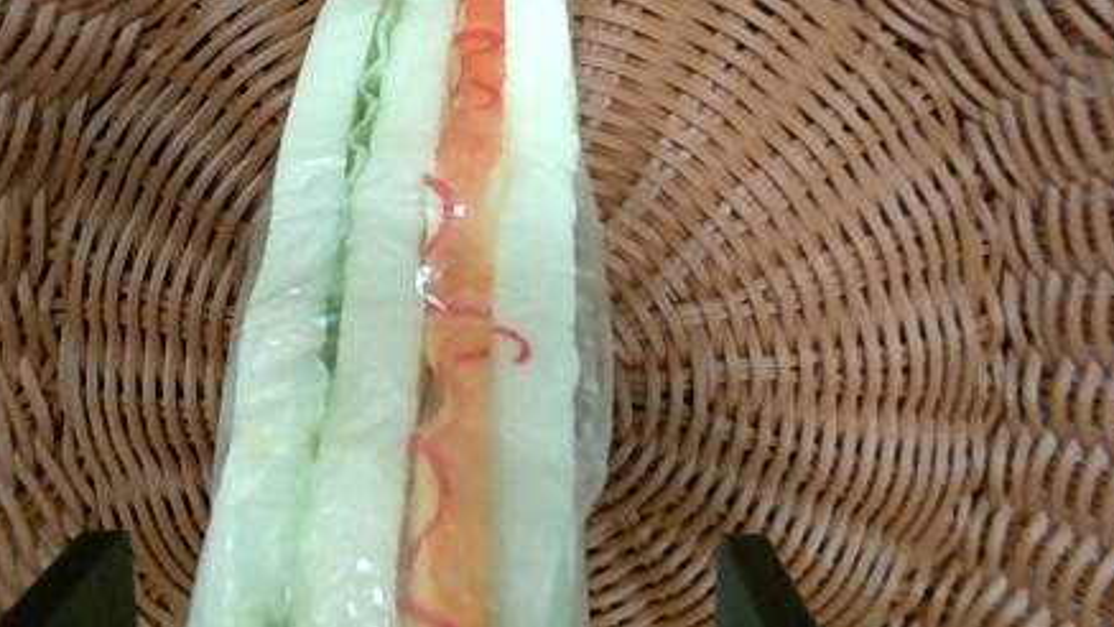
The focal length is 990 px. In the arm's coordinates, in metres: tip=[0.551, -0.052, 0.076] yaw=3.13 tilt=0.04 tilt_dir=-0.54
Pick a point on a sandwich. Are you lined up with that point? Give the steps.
Sandwich: at (411, 449)
Where the gripper would land: (433, 549)
Gap right in the image ~ 0.001 m
Gap up in the image ~ 0.029 m
Image right, in the arm's axes = (cos(yaw), sin(yaw)) = (cos(3.13), sin(3.13)) = (-1.000, 0.012)
Image up, in the arm's axes = (-sin(yaw), cos(yaw)) = (-0.012, -1.000)
Move = gap right * image right + gap up * image up = 0.001 * (-1.000, 0.012) + 0.029 * (-0.012, -1.000) = (-0.001, -0.029) m
Goal = tip + move = (0.551, -0.052) + (-0.001, -0.029) = (0.550, -0.081) m
Distance to move = sqrt((-0.001)**2 + (-0.029)**2) = 0.029 m
Lined up (within 0.02 m)? 0.029 >= 0.02, so no
